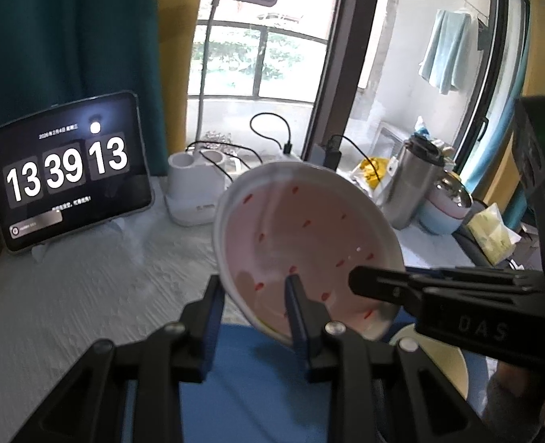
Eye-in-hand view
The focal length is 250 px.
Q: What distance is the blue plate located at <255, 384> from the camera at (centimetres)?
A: 18.6 centimetres
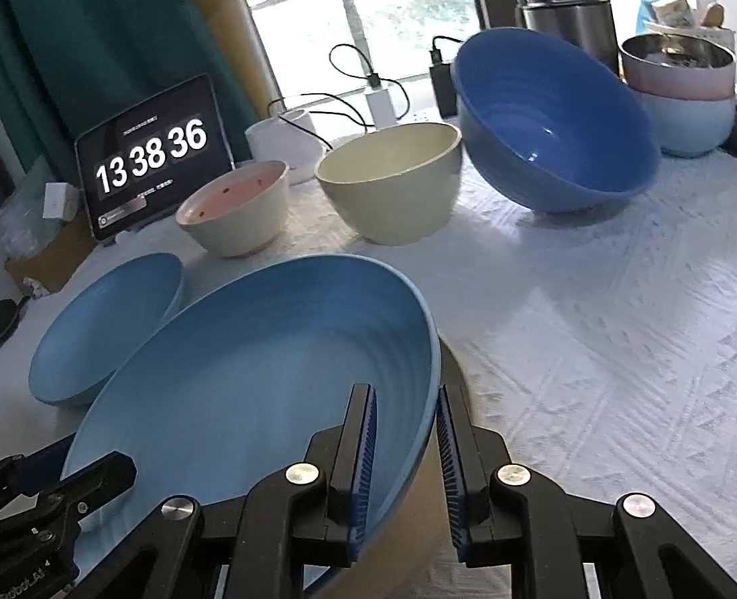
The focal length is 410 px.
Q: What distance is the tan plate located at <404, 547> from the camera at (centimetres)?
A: 15.0 centimetres
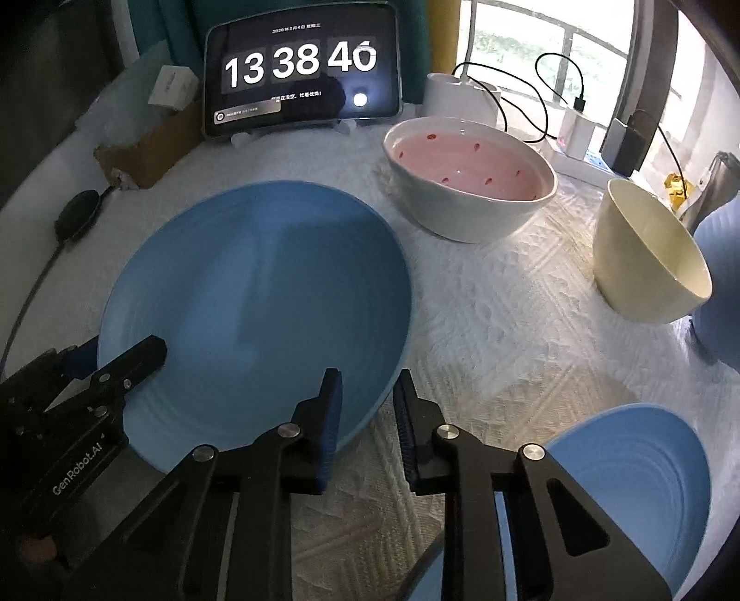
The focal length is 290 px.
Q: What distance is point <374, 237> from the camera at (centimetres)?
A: 16.3 centimetres
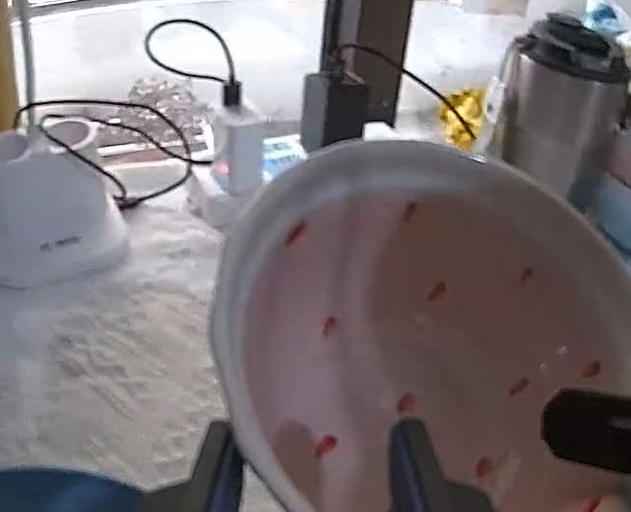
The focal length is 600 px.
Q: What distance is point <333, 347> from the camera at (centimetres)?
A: 17.2 centimetres
